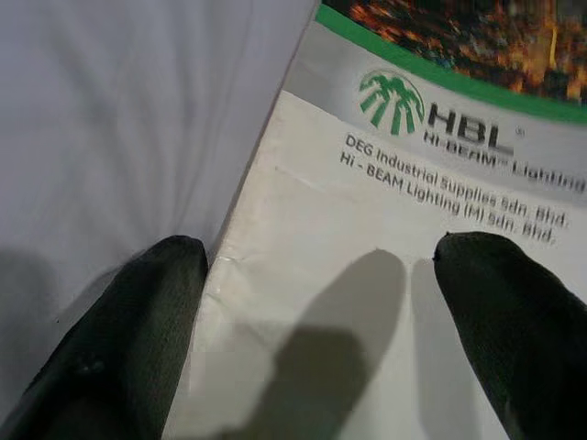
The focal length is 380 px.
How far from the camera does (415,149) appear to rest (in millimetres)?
135

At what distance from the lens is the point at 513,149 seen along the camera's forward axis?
141 mm

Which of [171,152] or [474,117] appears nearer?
[171,152]

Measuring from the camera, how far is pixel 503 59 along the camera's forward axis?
0.158 meters

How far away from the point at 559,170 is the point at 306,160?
98mm

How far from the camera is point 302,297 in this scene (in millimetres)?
108

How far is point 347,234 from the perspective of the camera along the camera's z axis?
118mm

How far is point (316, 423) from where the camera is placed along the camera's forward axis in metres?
0.097

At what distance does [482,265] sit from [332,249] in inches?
1.84

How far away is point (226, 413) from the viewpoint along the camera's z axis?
3.64 inches

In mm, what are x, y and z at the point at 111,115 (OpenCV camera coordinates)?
(-52, -30, 105)

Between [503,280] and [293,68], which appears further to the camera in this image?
[293,68]

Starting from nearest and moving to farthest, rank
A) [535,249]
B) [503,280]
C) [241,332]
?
1. [503,280]
2. [241,332]
3. [535,249]

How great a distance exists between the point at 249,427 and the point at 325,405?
0.067 ft

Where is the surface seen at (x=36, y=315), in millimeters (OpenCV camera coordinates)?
(-60, 22, 86)

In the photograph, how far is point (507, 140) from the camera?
14.3 cm

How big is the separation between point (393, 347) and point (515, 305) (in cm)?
4.8

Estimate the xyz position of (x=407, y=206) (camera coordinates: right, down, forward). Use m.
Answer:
(0.038, -0.005, 0.126)

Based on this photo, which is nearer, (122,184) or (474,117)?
(122,184)

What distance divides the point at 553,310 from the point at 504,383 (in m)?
0.018

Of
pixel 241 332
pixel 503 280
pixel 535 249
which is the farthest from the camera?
pixel 535 249

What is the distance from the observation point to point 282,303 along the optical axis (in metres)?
0.105

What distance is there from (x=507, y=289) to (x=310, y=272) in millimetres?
54
